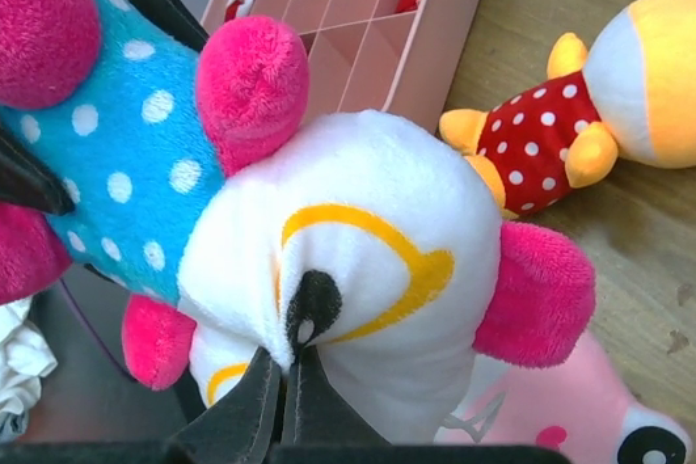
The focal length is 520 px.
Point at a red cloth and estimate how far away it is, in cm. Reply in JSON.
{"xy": [531, 131], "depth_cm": 31.2}
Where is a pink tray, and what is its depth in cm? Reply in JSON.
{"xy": [382, 59], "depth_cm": 43.1}
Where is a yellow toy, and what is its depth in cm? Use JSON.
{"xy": [641, 98], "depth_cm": 26.4}
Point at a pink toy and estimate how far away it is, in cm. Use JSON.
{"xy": [574, 409], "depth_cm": 24.1}
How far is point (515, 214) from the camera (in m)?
0.334
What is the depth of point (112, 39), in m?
0.122
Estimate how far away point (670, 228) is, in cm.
31.0
